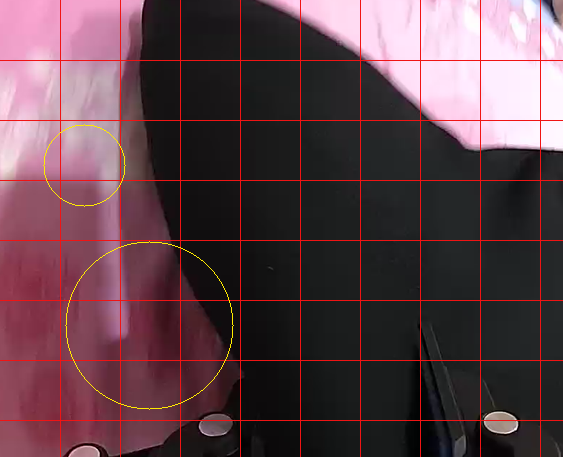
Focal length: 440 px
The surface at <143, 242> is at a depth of 16.2 cm.
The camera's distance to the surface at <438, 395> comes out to 8.1 cm.
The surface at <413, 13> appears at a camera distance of 32.6 cm.
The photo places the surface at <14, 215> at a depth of 14.1 cm.
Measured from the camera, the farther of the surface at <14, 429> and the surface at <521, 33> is the surface at <521, 33>.
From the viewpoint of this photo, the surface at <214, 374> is 15.6 cm away.
